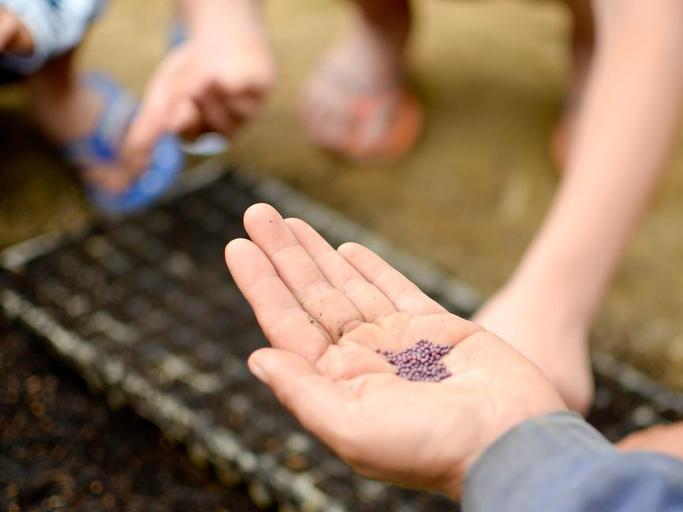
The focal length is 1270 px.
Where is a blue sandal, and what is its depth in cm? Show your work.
Position in the image: (110, 152)
Edges: (90, 74), (144, 207)
Size in pixels = sqrt((144 - 90)^2 + (207 - 74)^2) = 144 px
Actual size: about 15.2 cm
Distance from the camera = focal length * actual size / size in pixels = 1270 * 15.2 / 144 = 134.1 cm
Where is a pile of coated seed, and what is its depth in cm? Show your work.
Position in the image: (419, 361)
Edges: (376, 352), (445, 364)
Size in pixels = sqrt((445 - 376)^2 + (364 - 352)^2) = 70 px
Actual size: about 3.8 cm
Distance from the camera = focal length * actual size / size in pixels = 1270 * 3.8 / 70 = 68.9 cm
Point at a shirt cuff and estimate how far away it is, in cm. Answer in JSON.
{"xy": [528, 478], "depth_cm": 62.5}
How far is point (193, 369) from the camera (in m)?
1.069
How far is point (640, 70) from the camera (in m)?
1.030
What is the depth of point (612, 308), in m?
1.225
